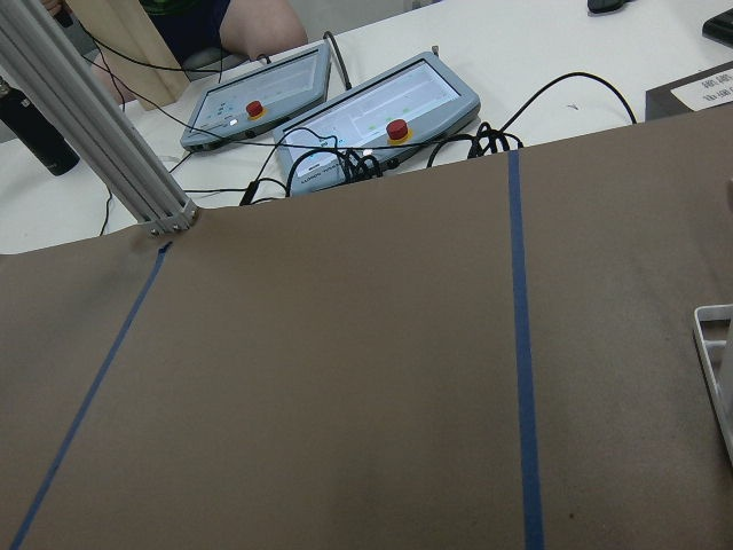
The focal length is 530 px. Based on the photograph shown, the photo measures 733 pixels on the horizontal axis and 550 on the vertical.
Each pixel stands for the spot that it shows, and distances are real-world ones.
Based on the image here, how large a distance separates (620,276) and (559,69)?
49.7 cm

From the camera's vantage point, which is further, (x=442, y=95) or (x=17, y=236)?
(x=17, y=236)

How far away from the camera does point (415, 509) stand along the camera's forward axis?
1.063 feet

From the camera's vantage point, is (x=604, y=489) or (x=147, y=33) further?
(x=147, y=33)

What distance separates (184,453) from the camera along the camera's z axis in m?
0.415

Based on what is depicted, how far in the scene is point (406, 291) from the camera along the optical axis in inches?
17.55

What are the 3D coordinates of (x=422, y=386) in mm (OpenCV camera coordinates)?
(39, 81, 379)

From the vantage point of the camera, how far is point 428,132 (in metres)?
0.723

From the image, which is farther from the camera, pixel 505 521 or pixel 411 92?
pixel 411 92

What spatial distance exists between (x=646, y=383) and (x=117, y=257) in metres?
0.587

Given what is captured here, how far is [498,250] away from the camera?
43.9cm

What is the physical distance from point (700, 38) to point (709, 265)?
1.644 ft

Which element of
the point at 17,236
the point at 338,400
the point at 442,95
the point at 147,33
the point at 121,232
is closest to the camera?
the point at 338,400

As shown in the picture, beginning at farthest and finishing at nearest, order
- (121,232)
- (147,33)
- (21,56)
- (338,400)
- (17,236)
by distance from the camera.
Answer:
(147,33) → (17,236) → (121,232) → (21,56) → (338,400)

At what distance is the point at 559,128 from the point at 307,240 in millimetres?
369

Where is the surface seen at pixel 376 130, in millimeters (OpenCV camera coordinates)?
(12, -210, 775)

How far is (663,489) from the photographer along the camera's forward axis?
0.932 feet

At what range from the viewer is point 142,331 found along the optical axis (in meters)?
0.536

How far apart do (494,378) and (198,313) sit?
302mm

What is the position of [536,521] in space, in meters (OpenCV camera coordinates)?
(0.094, 0.139, 0.296)

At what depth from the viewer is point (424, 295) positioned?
1.430ft

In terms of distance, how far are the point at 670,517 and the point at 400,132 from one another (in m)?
0.554

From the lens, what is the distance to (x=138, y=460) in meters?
0.427
